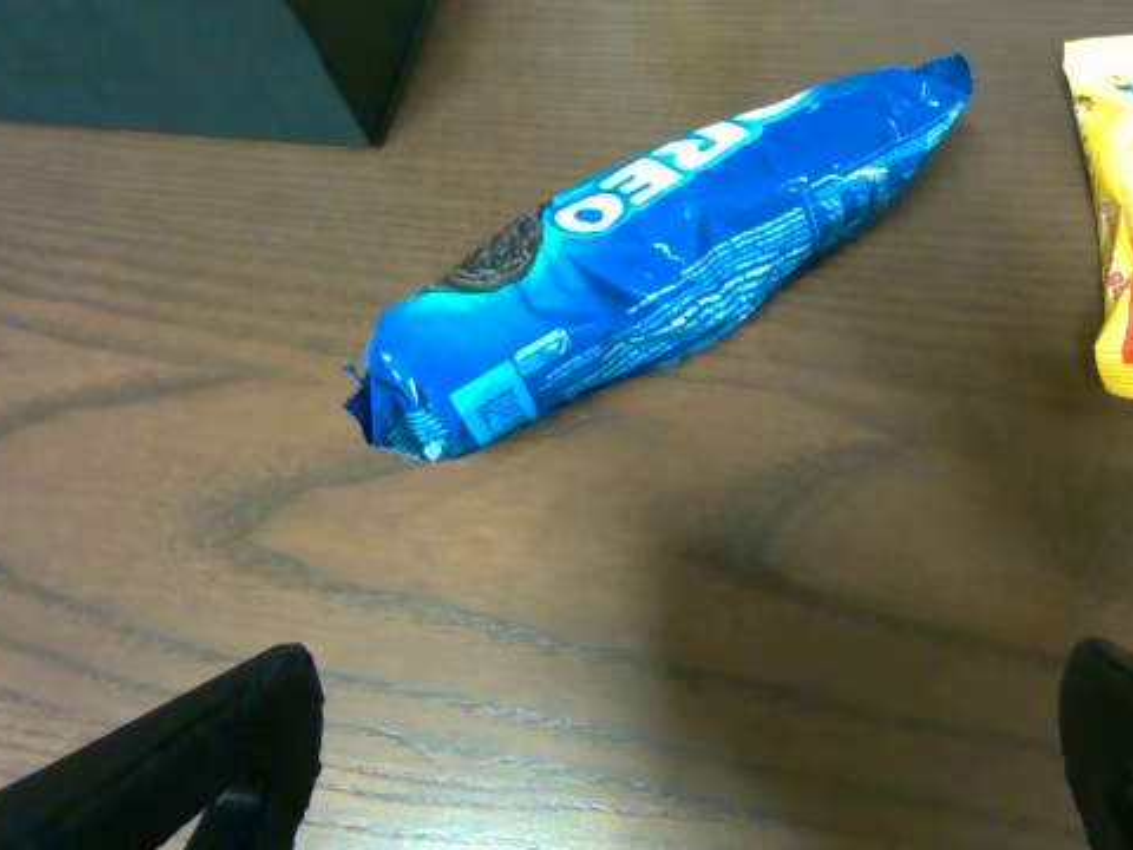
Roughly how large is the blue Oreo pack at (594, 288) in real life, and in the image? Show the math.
Real size ≈ 17.2 cm
Opposite edges: (347, 405), (958, 117)
Apparent size = sqrt((958 - 347)^2 + (405 - 117)^2) = 675 px
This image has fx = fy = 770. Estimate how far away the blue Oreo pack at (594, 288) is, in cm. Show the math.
Distance from the camera = focal length * real size / apparent size = 770 * 17.2 / 675 = 19.6 cm
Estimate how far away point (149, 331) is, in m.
0.235
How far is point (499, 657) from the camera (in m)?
0.192
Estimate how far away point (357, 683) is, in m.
0.192
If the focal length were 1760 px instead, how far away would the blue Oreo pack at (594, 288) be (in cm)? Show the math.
Distance from the camera = focal length * real size / apparent size = 1760 * 17.2 / 675 = 44.8 cm
